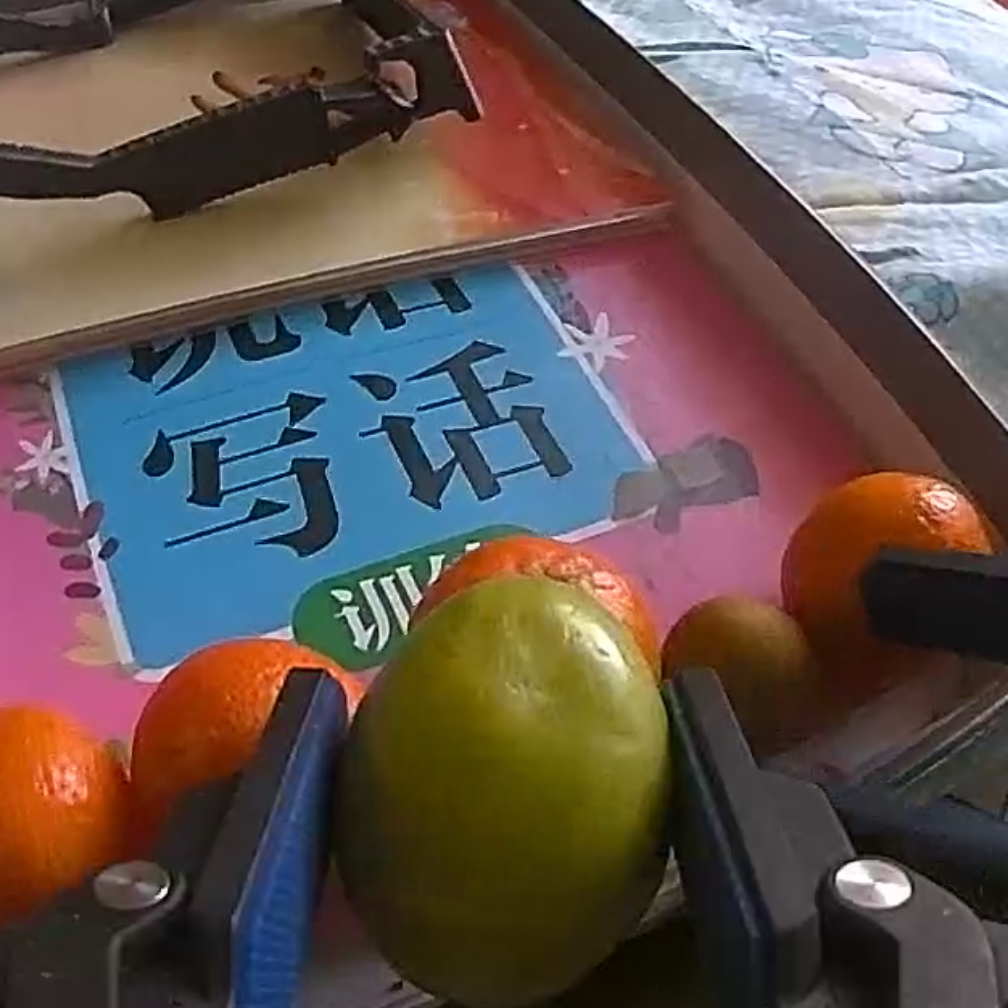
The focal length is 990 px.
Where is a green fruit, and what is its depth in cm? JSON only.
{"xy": [504, 772], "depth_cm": 9.7}
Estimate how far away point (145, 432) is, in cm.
19.6
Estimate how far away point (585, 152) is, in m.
0.267
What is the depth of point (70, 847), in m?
0.115
